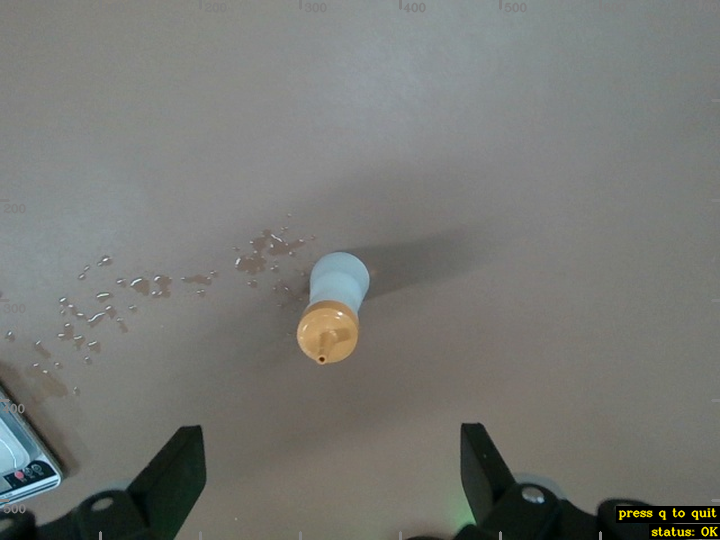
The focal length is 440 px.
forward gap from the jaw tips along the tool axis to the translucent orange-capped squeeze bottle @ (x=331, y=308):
217 mm
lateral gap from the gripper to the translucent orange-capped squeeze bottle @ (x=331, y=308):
Left: 14 mm
